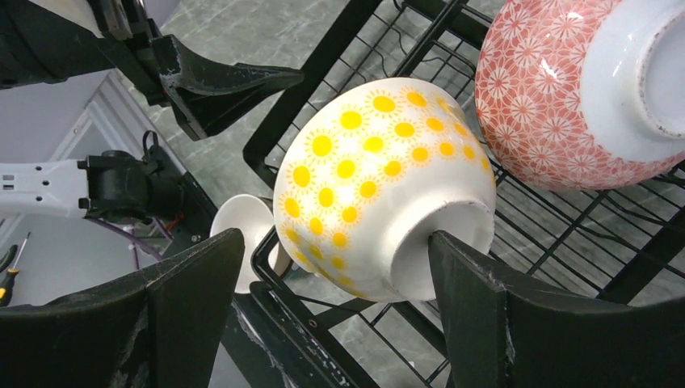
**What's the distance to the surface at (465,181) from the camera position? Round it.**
The range from the camera to the surface at (465,181) is 14 cm.

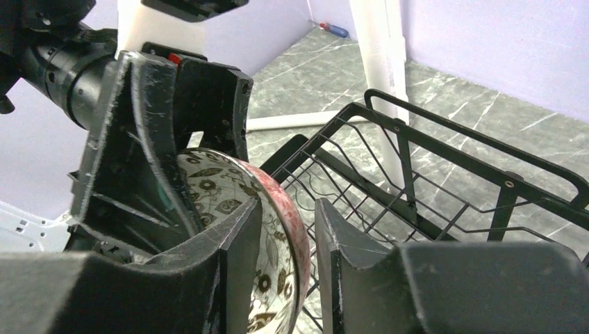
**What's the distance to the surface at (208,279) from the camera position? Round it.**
The range from the camera to the surface at (208,279) is 7 cm.

